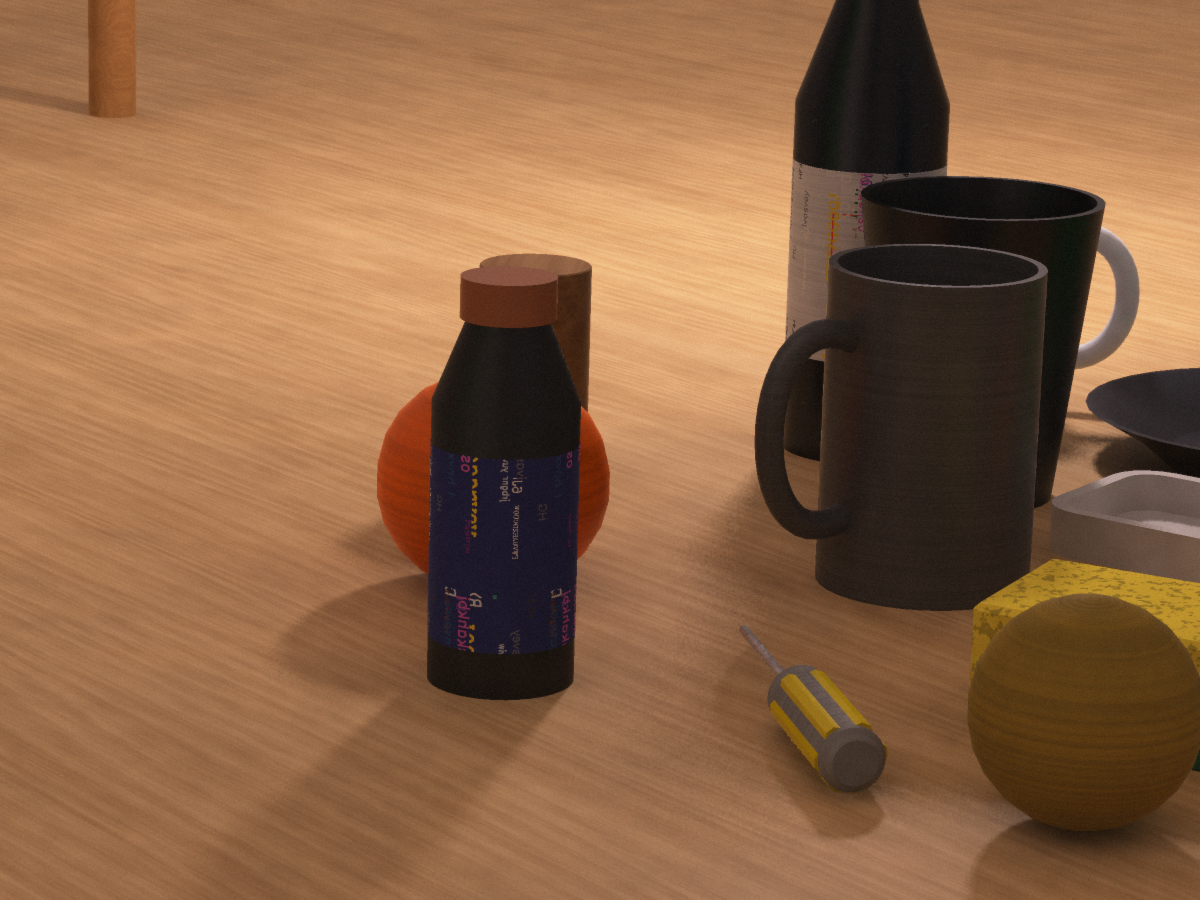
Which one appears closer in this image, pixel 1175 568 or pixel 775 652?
pixel 775 652

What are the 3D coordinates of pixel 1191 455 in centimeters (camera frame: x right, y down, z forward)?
(22.5, 0.2, 140.7)

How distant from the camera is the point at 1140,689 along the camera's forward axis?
3.320ft

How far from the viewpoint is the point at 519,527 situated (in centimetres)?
113.1

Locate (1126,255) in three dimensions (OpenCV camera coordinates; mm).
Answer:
(216, -80, 1519)

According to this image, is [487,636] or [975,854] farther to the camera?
[487,636]

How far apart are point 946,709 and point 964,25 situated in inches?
62.83

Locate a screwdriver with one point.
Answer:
(822,724)

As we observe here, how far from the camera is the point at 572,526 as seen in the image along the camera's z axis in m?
1.15

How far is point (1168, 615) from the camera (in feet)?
3.66

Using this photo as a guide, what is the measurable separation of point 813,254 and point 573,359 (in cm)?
11.3

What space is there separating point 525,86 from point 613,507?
1.01 meters

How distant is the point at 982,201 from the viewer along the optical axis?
1418 millimetres

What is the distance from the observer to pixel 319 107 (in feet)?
7.37

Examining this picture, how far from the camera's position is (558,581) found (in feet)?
3.75

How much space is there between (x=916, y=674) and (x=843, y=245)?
28.1 centimetres

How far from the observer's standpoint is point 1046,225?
4.388 feet

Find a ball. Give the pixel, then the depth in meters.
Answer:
(1085,712), 1.009 meters

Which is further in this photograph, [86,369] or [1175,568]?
[86,369]
